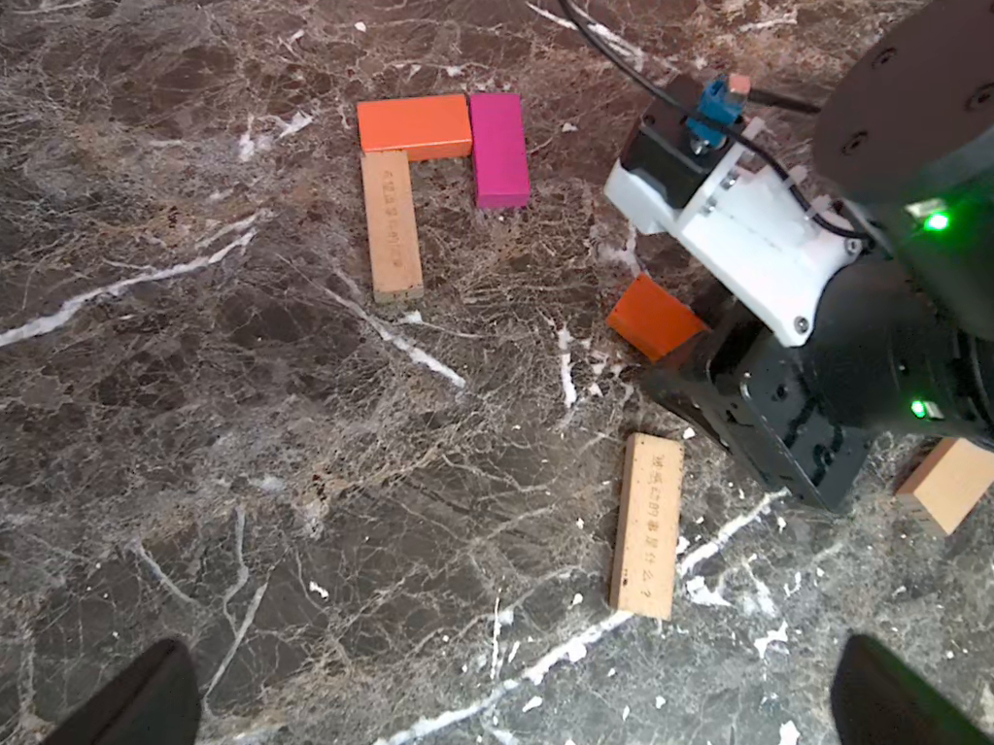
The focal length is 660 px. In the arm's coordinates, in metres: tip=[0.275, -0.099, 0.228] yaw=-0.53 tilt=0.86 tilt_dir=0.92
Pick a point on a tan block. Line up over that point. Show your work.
Tan block: at (392, 224)
Where the gripper would land: (440, 614)
Gap right in the picture ≈ -0.033 m
Gap up in the picture ≈ 0.171 m
Picture right, in the arm's axes = (cos(yaw), sin(yaw)) = (cos(-0.53), sin(-0.53)) = (0.863, -0.506)
Picture up, in the arm's axes = (-sin(yaw), cos(yaw)) = (0.506, 0.863)
Move = gap right × picture right + gap up × picture up = -0.033 × (0.863, -0.506) + 0.171 × (0.506, 0.863) = (0.058, 0.164) m
New position = tip + move = (0.275, -0.099) + (0.058, 0.164) = (0.333, 0.065) m
Length of the move = √(0.058² + 0.164²) = 0.174 m
Lined up already (within 0.02 m)? 0.174 ≥ 0.02, so no
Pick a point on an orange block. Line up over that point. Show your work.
Orange block: at (414, 126)
Where the gripper would land: (440, 614)
Gap right in the picture ≈ -0.024 m
Gap up in the picture ≈ 0.226 m
Picture right, in the arm's axes = (cos(yaw), sin(yaw)) = (cos(-0.53), sin(-0.53)) = (0.863, -0.506)
Picture up, in the arm's axes = (-sin(yaw), cos(yaw)) = (0.506, 0.863)
Move = gap right × picture right + gap up × picture up = -0.024 × (0.863, -0.506) + 0.226 × (0.506, 0.863) = (0.094, 0.207) m
New position = tip + move = (0.275, -0.099) + (0.094, 0.207) = (0.369, 0.108) m
Length of the move = √(0.094² + 0.207²) = 0.227 m
Lined up already (within 0.02 m)? 0.227 ≥ 0.02, so no
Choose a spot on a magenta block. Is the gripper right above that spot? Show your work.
Magenta block: at (497, 149)
Where the gripper would land: (440, 614)
Gap right in the picture ≈ 0.021 m
Gap up in the picture ≈ 0.217 m
Picture right, in the arm's axes = (cos(yaw), sin(yaw)) = (cos(-0.53), sin(-0.53)) = (0.863, -0.506)
Picture up, in the arm's axes = (-sin(yaw), cos(yaw)) = (0.506, 0.863)
Move = gap right × picture right + gap up × picture up = 0.021 × (0.863, -0.506) + 0.217 × (0.506, 0.863) = (0.128, 0.177) m
New position = tip + move = (0.275, -0.099) + (0.128, 0.177) = (0.403, 0.078) m
Length of the move = √(0.128² + 0.177²) = 0.218 m
Lined up (within 0.02 m)? 0.218 ≥ 0.02, so no
